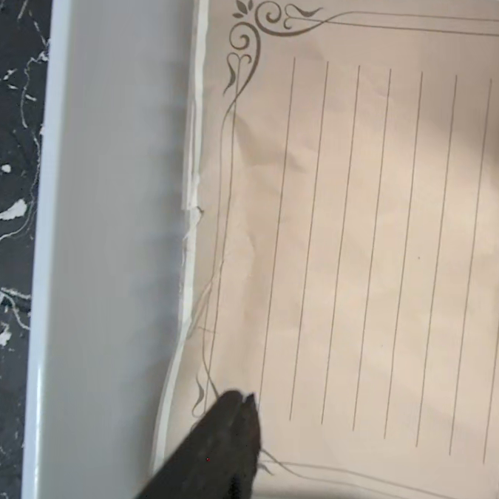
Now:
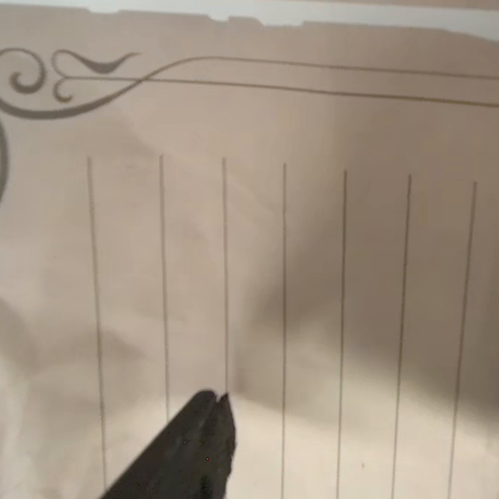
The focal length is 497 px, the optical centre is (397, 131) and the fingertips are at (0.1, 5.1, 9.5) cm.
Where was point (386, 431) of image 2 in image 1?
[435, 221]
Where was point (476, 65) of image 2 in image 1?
[493, 14]
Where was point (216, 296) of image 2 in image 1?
[346, 142]
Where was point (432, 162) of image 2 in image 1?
[469, 67]
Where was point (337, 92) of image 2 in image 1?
[421, 29]
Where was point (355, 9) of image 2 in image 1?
out of view
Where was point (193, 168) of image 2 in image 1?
[343, 69]
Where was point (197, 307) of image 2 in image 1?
[335, 148]
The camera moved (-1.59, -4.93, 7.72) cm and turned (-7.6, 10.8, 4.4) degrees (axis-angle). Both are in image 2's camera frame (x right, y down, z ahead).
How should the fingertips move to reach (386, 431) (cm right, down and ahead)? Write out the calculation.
Match in image 1: (435, 221)
Lens distortion: small
Corrected for the turn = (435, 221) rotated by (7.6, -10.8, -4.4) degrees = (345, 155)
Disparity in y = 155 - 431 = -276 px
Pixels from centre = 155 - 131 = 24 px
Depth = (focal length · move down - pixels from centre · move ahead) / disparity = (497 · (-4.93) - 24 · 7.72) / (-276) = (-2450.21 - 185.28) / (-276) = -2635.49 / (-276) = 9.5 cm
Right of the camera ≈ -0.2 cm
Down from the camera ≈ 5.4 cm
From the fingertips = (right, down, depth) - fingertips = (-0.2, 5.4, 9.5) - (0.1, 5.1, 9.5) = (-0.3, 0.3, 0.0) cm
Between the fingers? yes
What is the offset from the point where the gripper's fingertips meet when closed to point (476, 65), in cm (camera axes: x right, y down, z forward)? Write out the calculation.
Match in image 1: (493, 14)
Lens distortion: small, but non-square pixels can throw off triangulation
Depth by eye ≈ 9.1 cm
Right of the camera = (x - centre x) · depth / focal length = (476 - 397) · 9.1 / 497 = 1.4 cm
Down from the camera = (y - centre y) · depth / focal length = (65 - 131) · 9.1 / 497 = -1.2 cm
From the fingertips = (right, down, depth) - fingertips = (1.4, -1.2, 9.1) - (0.1, 5.1, 9.5) = (1.3, -6.3, -0.4) cm
Between the fingers? no
